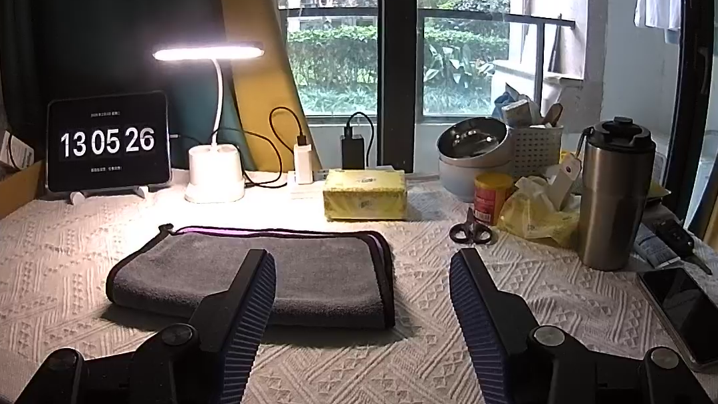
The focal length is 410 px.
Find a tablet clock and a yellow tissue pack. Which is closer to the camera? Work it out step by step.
Tablet clock: pixel (109, 143), depth ≈ 65.1 cm
Yellow tissue pack: pixel (365, 196), depth ≈ 58.4 cm
Depths: 58.4 < 65.1
Closer: yellow tissue pack
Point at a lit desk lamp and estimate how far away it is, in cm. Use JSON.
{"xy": [215, 173], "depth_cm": 67.9}
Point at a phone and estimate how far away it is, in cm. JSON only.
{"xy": [691, 316], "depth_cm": 29.2}
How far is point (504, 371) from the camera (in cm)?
7.0
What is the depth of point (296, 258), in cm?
47.1
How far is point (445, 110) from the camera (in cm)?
258.3
